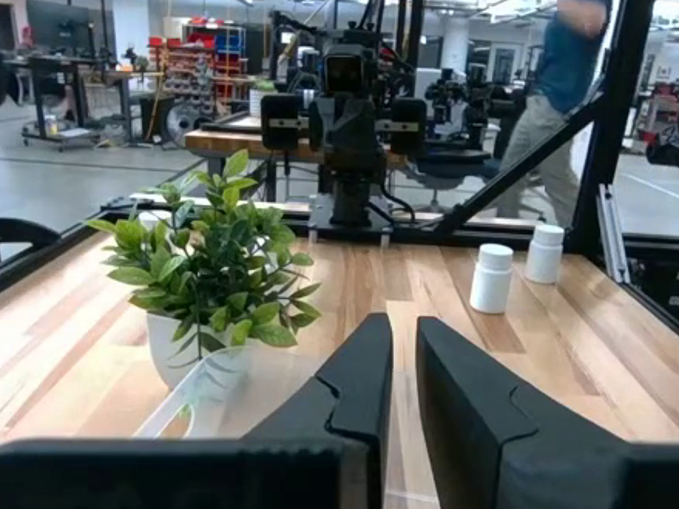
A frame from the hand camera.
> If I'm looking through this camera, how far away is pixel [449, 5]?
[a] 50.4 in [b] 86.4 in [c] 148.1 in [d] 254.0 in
[c]
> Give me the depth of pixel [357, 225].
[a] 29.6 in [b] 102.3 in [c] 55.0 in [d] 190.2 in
[a]
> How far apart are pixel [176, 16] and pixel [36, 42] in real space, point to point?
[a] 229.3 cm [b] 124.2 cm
[b]
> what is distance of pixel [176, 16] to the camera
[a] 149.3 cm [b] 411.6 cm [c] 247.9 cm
[b]
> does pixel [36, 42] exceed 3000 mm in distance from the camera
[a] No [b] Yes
[b]
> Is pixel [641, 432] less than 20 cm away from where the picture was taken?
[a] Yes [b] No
[b]
